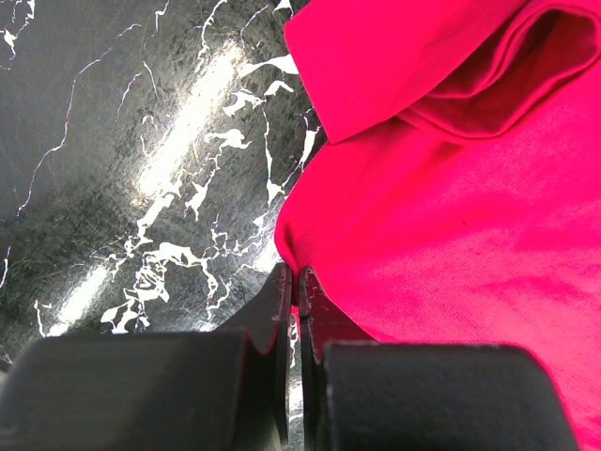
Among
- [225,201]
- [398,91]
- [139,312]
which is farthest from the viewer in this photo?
[139,312]

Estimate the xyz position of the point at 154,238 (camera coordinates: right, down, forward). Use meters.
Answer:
(-0.087, 0.005, 0.214)

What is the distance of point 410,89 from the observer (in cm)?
16.1

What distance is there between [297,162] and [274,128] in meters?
0.021

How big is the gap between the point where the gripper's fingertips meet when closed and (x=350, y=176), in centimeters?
6.3

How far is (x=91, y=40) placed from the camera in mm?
173

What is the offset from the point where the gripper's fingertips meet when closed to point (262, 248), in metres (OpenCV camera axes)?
(-0.021, -0.008, 0.066)

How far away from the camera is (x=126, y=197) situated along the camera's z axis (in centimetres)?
20.5

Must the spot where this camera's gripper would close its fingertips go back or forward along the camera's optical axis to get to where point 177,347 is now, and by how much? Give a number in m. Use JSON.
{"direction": "back", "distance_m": 0.111}

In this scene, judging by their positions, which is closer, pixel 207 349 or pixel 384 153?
pixel 207 349

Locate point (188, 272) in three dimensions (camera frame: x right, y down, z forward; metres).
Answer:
(-0.069, 0.027, 0.223)

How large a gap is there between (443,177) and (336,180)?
55mm

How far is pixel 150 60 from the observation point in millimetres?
176

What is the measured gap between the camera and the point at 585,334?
221 millimetres

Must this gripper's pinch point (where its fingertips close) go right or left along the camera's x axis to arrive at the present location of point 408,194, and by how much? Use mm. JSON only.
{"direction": "right", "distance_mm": 57}

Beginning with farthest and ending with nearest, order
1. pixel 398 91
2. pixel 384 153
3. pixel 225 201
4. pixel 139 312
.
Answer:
pixel 139 312, pixel 225 201, pixel 384 153, pixel 398 91

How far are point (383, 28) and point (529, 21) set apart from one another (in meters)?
0.059

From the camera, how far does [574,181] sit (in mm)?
185

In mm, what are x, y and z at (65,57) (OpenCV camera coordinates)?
(-115, -83, 176)

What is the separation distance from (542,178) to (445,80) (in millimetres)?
74

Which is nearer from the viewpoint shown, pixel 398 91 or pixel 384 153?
pixel 398 91

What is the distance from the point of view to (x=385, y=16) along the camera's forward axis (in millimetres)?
159

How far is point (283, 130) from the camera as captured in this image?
0.618 ft

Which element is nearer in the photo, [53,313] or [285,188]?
[285,188]

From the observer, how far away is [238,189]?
0.661 ft

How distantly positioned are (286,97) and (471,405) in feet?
0.568

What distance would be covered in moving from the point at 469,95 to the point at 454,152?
0.092 feet
